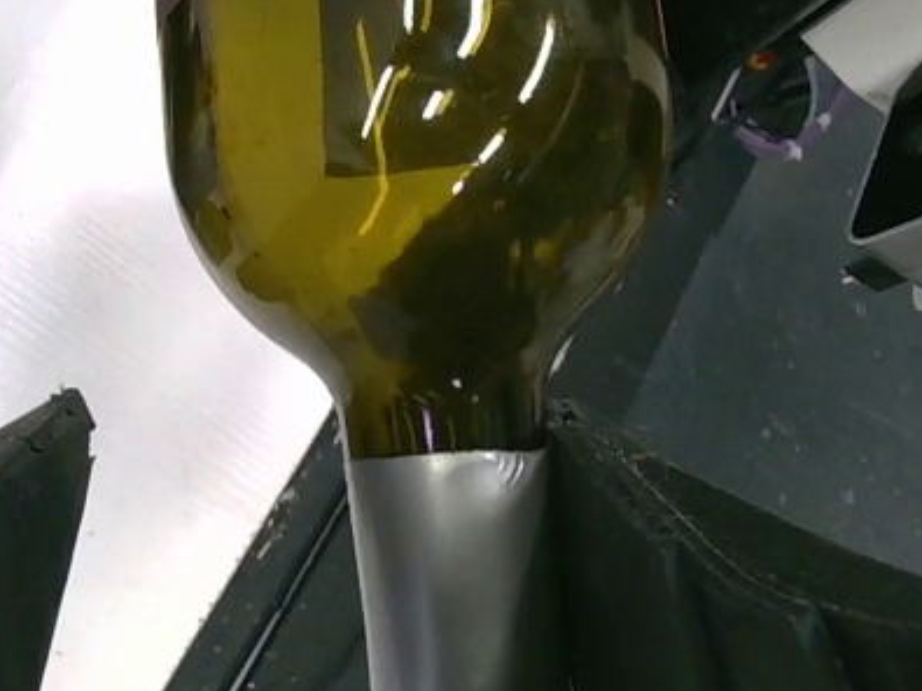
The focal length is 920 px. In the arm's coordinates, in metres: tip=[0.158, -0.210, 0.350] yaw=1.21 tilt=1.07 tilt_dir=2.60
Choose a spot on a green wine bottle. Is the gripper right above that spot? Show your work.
Green wine bottle: at (418, 89)
Where the gripper would land: (314, 420)
Gap right in the picture ≈ -0.002 m
Gap up in the picture ≈ 0.036 m
Picture right, in the arm's axes = (cos(yaw), sin(yaw)) = (cos(1.21), sin(1.21)) = (0.353, 0.936)
Picture up, in the arm's axes = (-sin(yaw), cos(yaw)) = (-0.936, 0.353)
Move = gap right × picture right + gap up × picture up = -0.002 × (0.353, 0.936) + 0.036 × (-0.936, 0.353) = (-0.034, 0.011) m
Target = tip + move = (0.158, -0.210) + (-0.034, 0.011) = (0.124, -0.199) m
Distance to move = √((-0.034)² + 0.011²) = 0.036 m
Lined up (within 0.02 m)? 0.036 ≥ 0.02, so no
